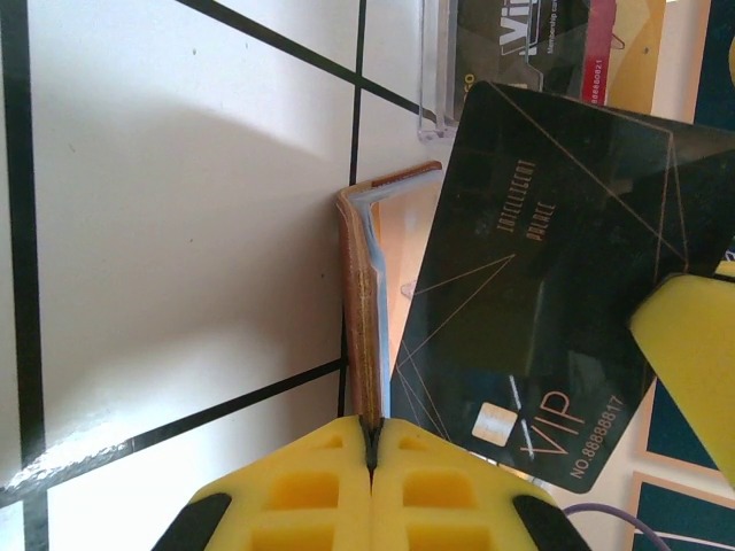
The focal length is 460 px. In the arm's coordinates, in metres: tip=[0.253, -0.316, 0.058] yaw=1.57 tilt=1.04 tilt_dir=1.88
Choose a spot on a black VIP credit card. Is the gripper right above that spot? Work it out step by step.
Black VIP credit card: pixel (575, 203)
Going straight down, the gripper lands at: (213, 389)
Gap right in the picture ≈ 0.027 m
Gap up in the picture ≈ 0.049 m
Picture right, in the arm's axes = (cos(yaw), sin(yaw)) = (cos(1.57), sin(1.57)) = (0.001, 1.000)
Picture up, in the arm's axes = (-sin(yaw), cos(yaw)) = (-1.000, 0.001)
Move = gap right × picture right + gap up × picture up = 0.027 × (0.001, 1.000) + 0.049 × (-1.000, 0.001) = (-0.049, 0.027) m
New position = tip + move = (0.253, -0.316) + (-0.049, 0.027) = (0.204, -0.289) m
Distance to move = √((-0.049)² + 0.027²) = 0.056 m
Lined up (within 0.02 m)? 0.056 ≥ 0.02, so no
